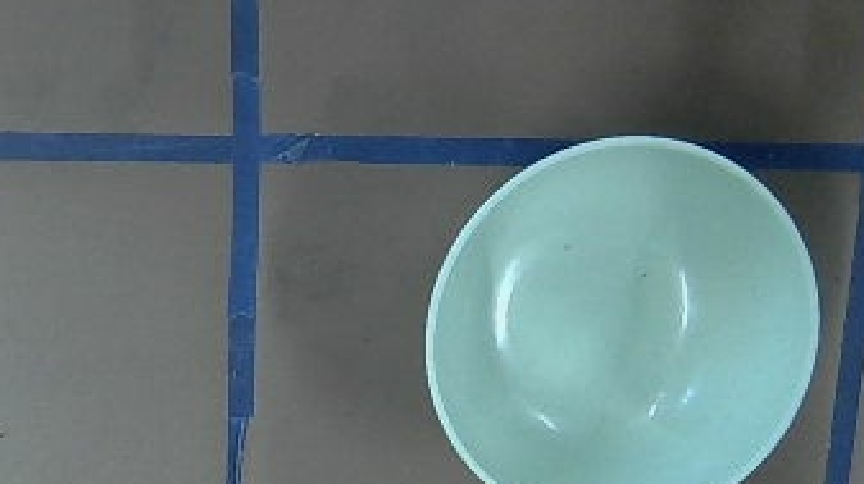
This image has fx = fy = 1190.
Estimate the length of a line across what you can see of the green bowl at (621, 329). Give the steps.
True size ≈ 13.5 cm
Opposite edges: (479, 476), (765, 190)
Size in pixels = √((765 - 479)² + (476 - 190)²) = 404 px
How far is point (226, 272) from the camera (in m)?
0.450
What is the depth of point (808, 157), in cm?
44.8
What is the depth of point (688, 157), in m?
0.398
